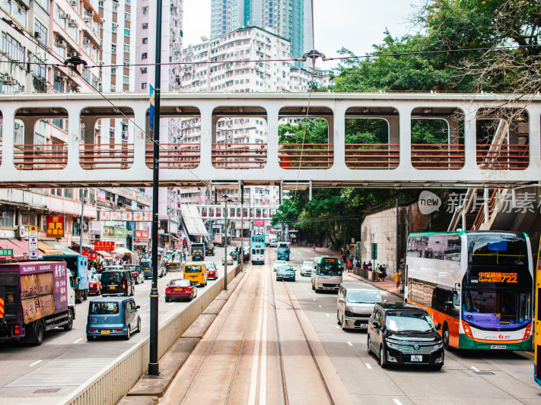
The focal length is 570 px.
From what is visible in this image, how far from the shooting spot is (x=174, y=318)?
1925cm

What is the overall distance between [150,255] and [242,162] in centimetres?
5397

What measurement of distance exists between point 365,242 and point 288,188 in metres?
46.0

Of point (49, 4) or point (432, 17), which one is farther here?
point (49, 4)

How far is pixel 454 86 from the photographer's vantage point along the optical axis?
4025 cm

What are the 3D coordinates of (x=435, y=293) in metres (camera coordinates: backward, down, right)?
(-20.86, 3.35, 6.07)

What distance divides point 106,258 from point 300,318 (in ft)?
125

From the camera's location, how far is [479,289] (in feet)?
58.0

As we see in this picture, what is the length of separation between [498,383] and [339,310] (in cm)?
1126

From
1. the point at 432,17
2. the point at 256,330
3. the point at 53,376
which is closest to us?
the point at 53,376

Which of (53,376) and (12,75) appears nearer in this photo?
(53,376)

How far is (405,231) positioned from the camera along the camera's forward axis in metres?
49.3

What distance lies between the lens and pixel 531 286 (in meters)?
17.6

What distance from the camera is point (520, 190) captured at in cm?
2220

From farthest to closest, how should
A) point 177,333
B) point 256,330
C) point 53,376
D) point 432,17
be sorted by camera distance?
point 432,17
point 256,330
point 177,333
point 53,376

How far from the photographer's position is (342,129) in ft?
69.1

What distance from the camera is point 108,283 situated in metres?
37.4

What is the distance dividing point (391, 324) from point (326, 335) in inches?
268

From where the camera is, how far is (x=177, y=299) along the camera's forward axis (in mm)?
35981

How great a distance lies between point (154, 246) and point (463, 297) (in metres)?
9.70

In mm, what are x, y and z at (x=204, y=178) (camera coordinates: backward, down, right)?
(-20385, -866, -2353)

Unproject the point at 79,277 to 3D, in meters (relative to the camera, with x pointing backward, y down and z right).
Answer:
(-37.34, 4.89, -12.38)

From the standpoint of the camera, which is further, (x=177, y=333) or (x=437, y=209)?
(x=437, y=209)
